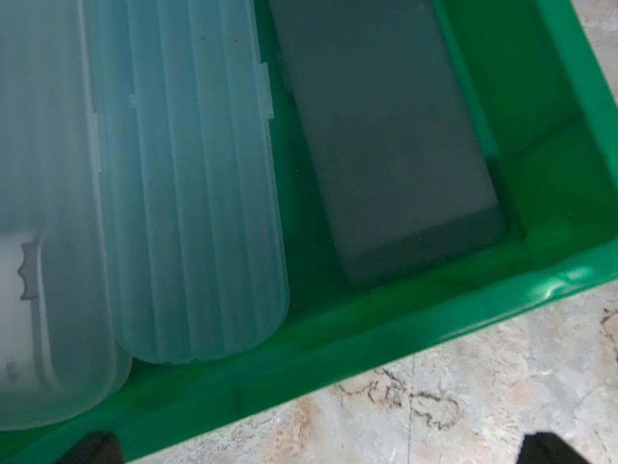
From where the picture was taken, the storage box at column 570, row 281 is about 5.2 inches away.
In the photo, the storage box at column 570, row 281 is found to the right of the gripper.
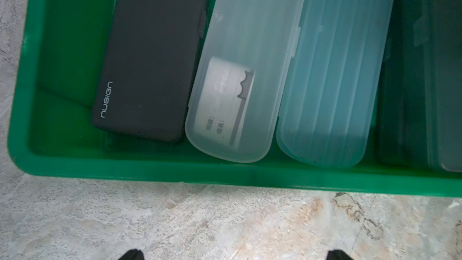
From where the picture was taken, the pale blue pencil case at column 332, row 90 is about 6.4 inches away.
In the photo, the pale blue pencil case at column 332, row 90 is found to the right of the gripper.
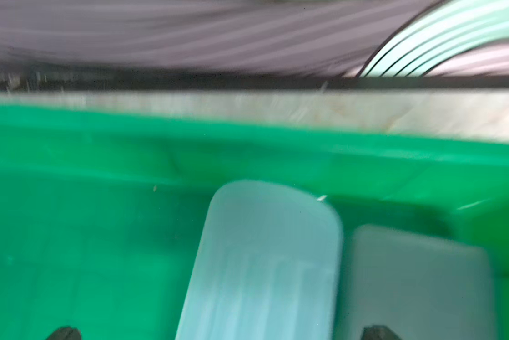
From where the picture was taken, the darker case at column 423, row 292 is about 6.2 inches away.
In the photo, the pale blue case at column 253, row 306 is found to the right of the gripper.
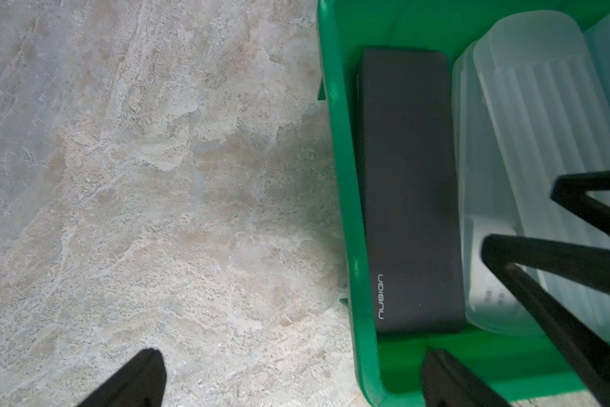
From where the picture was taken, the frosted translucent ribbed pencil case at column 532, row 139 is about 7.8 inches away.
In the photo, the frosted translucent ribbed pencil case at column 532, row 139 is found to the right of the gripper.
